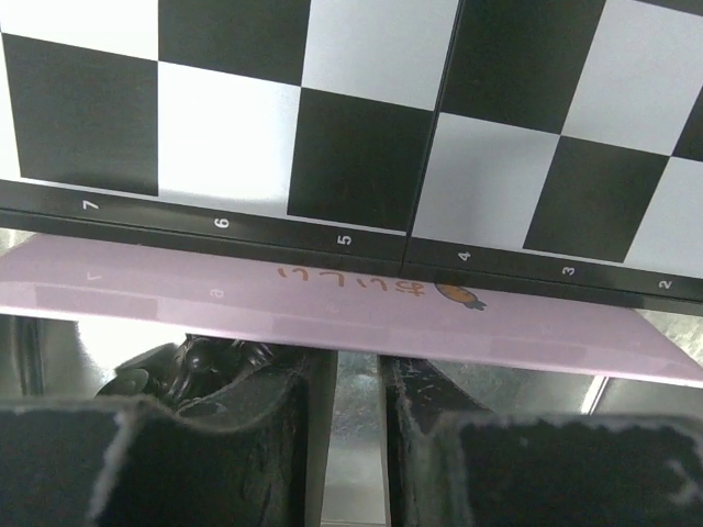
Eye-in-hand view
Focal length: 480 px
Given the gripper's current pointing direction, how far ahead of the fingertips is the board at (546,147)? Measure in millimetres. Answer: 19 millimetres
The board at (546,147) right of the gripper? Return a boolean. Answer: True
